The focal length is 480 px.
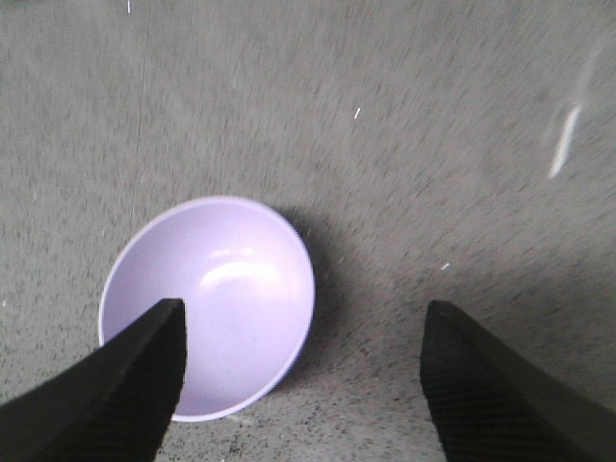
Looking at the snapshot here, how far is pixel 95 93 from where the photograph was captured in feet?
1.522

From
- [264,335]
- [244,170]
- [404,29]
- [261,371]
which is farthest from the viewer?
[404,29]

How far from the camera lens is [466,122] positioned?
1.206ft

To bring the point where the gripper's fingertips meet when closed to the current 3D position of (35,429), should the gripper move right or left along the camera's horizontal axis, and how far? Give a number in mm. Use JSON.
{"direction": "left", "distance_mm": 36}

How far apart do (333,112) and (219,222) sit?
140mm

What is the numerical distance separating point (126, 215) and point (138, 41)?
19.9 cm

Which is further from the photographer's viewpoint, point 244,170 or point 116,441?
point 244,170

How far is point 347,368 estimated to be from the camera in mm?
309

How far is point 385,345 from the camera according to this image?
31.1 cm

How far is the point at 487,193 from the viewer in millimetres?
340

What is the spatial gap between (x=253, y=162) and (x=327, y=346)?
0.158 meters

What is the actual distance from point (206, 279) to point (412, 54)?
9.92 inches

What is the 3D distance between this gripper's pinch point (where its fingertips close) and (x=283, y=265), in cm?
20.1

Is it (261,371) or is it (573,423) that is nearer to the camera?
(573,423)

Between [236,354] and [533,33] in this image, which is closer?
[236,354]

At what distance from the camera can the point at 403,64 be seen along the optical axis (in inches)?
15.89

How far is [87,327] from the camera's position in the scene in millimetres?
359

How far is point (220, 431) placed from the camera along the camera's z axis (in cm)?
30.7

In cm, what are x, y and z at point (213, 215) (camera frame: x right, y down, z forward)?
(-6.3, -0.2, 32.0)

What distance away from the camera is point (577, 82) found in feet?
1.191

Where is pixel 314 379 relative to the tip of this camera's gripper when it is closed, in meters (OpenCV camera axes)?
(0.004, 0.074, 0.190)

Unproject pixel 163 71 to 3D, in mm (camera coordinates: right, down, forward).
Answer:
(-138, -139, 457)

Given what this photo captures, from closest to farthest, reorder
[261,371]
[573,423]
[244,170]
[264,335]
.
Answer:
[573,423], [261,371], [264,335], [244,170]

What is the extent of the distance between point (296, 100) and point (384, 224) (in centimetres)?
13.7

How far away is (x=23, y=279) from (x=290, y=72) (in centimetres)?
28.0

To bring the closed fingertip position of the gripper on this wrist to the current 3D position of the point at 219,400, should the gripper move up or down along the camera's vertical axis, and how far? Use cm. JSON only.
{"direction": "down", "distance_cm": 7.5}

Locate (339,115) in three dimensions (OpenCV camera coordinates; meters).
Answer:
(0.026, -0.084, 0.392)
